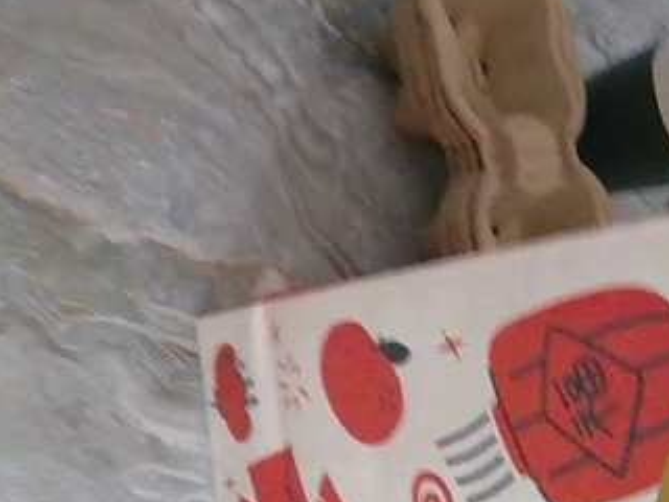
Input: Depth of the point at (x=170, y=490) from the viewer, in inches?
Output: 13.0 inches.
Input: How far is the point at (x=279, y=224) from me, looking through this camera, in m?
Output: 0.382 meters.
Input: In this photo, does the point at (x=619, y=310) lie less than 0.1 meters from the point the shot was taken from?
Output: No.
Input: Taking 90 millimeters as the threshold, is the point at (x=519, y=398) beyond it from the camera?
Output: Yes.
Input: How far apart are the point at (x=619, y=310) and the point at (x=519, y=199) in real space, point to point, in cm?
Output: 22.4 centimeters.
